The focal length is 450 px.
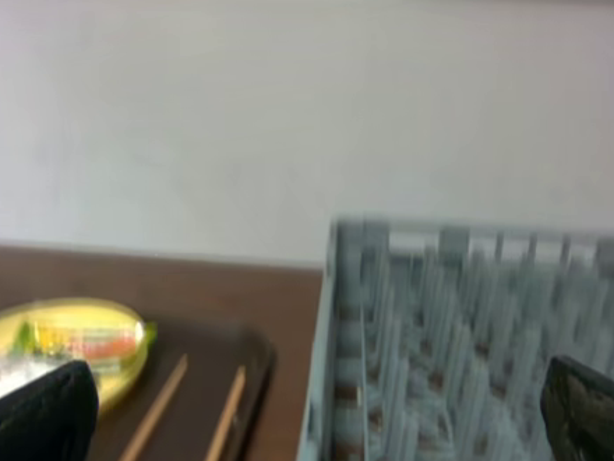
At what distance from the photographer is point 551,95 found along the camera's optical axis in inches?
21.44

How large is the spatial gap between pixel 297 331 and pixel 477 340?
0.625ft

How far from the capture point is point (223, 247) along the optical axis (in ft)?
2.128

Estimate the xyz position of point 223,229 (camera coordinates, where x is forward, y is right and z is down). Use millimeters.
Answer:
(639, -117, -1)

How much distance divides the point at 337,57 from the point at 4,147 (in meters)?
0.472

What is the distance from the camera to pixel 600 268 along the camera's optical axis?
0.533 metres

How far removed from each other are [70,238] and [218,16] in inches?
15.01

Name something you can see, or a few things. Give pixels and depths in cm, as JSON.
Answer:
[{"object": "rack", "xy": [497, 349], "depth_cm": 43.3}, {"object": "chopsticks", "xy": [152, 418], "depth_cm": 36.1}]

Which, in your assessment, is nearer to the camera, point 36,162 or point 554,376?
point 554,376

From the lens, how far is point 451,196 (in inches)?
23.41

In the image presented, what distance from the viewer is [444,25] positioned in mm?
529

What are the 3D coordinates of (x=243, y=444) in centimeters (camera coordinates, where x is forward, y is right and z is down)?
(34.6, -4.9, 16.5)

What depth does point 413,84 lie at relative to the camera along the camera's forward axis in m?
0.553

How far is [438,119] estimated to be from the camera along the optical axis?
0.565 meters

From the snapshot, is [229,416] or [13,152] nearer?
[229,416]

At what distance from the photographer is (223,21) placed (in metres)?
0.548

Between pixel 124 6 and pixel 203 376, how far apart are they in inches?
17.62

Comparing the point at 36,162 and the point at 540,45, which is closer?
the point at 540,45
